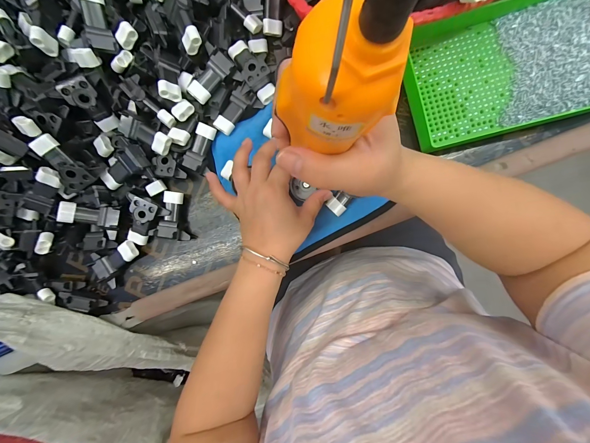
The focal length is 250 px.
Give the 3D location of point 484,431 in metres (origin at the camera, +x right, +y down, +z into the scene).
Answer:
(0.118, 0.131, 0.159)

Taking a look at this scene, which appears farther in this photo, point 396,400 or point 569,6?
point 569,6

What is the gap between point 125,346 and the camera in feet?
1.191

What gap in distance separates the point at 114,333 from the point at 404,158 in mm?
419

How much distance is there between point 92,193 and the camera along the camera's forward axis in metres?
0.319

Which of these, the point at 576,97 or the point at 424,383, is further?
the point at 576,97

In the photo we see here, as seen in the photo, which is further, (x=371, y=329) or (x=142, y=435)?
(x=142, y=435)

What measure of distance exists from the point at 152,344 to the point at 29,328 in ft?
0.474

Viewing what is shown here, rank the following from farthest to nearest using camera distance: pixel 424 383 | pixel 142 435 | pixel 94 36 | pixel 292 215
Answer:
pixel 142 435 > pixel 94 36 > pixel 292 215 > pixel 424 383

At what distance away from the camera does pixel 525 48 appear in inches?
12.12

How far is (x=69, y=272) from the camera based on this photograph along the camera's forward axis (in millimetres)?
375

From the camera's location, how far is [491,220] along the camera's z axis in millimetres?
214

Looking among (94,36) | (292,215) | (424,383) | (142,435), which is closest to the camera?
(424,383)

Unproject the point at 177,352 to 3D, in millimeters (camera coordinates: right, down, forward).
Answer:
(-197, 218, 424)

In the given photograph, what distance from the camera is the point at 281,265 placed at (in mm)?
270

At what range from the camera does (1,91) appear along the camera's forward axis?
0.915 ft

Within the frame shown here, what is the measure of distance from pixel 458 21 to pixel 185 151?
387mm

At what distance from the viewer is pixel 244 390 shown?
0.264 m

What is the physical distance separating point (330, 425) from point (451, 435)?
86 millimetres

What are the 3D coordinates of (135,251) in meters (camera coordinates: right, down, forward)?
(-0.216, 0.041, 0.345)

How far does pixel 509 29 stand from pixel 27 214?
654mm

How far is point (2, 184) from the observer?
313 millimetres

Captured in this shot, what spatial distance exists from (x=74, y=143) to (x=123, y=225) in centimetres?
12.0
